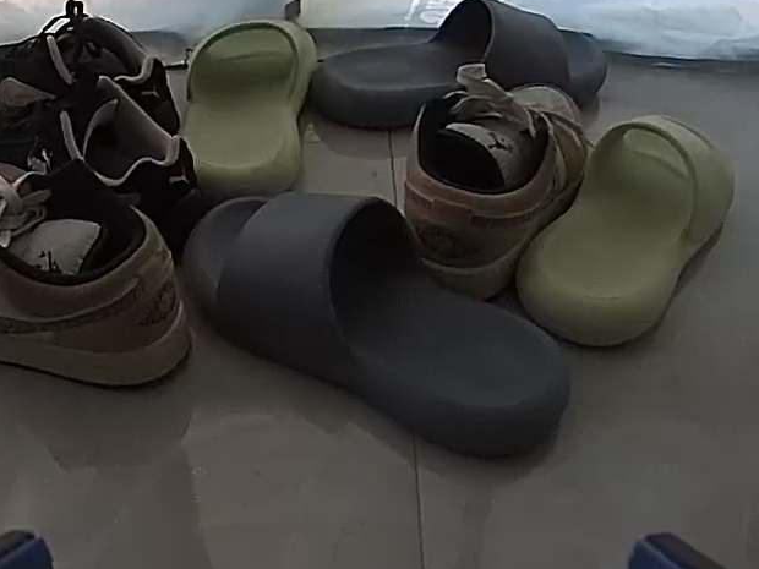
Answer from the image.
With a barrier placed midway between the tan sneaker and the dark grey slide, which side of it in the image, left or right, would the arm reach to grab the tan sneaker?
left
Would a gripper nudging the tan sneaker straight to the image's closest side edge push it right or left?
left
